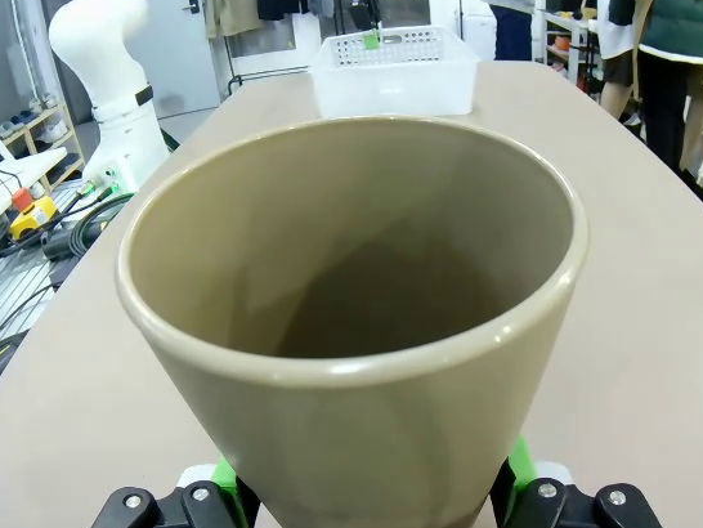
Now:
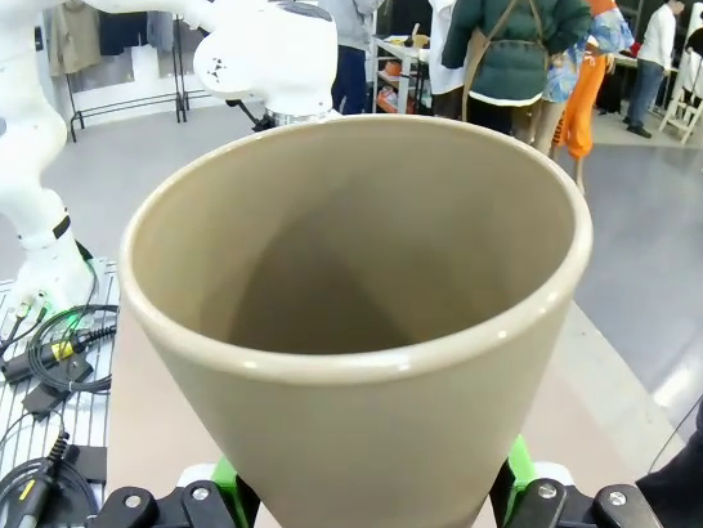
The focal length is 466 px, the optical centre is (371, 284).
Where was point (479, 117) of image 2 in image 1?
[651, 76]
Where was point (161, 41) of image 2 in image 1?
[322, 8]
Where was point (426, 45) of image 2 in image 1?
[595, 15]
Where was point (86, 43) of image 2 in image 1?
[244, 7]
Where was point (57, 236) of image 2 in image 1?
[136, 105]
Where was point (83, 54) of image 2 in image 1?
[240, 18]
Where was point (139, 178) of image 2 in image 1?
hidden
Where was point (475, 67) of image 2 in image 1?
[644, 18]
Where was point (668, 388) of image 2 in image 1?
out of view
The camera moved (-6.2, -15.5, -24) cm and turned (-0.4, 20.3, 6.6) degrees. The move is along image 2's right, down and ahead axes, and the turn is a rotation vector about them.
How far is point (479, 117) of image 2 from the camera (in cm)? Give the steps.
Match in image 1: (651, 76)
Lens distortion: too large to triangulate
Depth ≈ 193.6 cm
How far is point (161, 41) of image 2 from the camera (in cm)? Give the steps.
Match in image 1: (322, 8)
Lens distortion: too large to triangulate
Depth ≈ 306.5 cm
